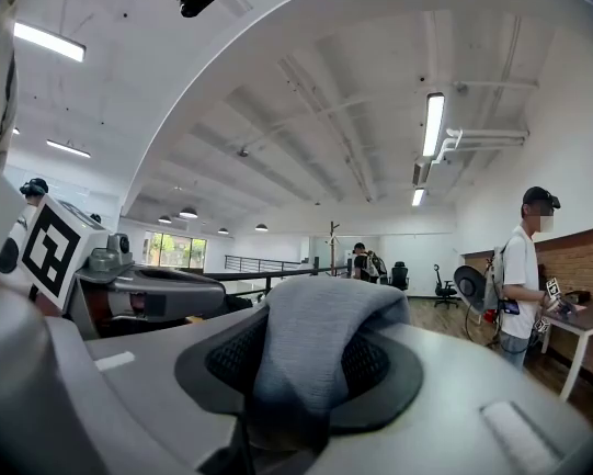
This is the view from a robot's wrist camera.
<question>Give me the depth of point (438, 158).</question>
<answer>1.97 m</answer>
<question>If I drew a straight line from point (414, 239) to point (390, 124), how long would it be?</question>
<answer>4.09 m</answer>
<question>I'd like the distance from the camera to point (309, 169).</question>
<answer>4.23 m</answer>
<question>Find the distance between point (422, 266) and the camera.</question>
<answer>4.65 m</answer>
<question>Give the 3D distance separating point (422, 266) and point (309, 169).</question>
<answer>4.72 m</answer>
